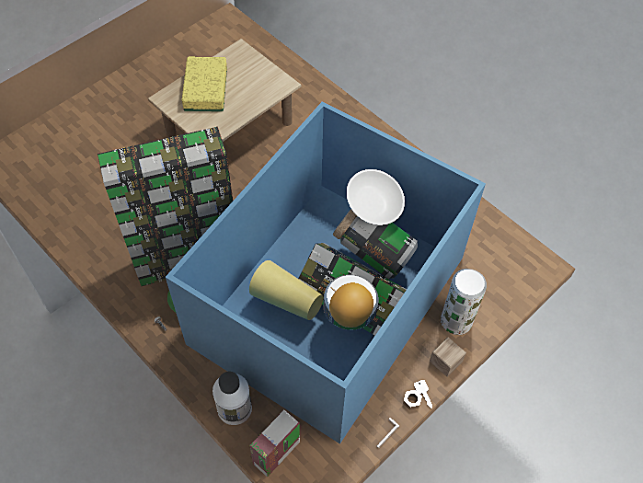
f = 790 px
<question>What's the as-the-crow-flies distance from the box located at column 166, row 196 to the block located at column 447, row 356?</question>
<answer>0.5 m</answer>
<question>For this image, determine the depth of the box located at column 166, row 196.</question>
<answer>1.2 m</answer>
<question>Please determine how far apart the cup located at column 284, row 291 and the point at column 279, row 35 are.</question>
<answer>1.5 m</answer>
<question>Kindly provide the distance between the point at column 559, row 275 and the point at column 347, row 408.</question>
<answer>0.5 m</answer>
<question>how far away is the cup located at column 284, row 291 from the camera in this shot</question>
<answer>1.3 m</answer>
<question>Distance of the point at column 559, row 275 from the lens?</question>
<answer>1.4 m</answer>
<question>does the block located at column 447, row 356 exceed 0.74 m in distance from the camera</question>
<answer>yes</answer>
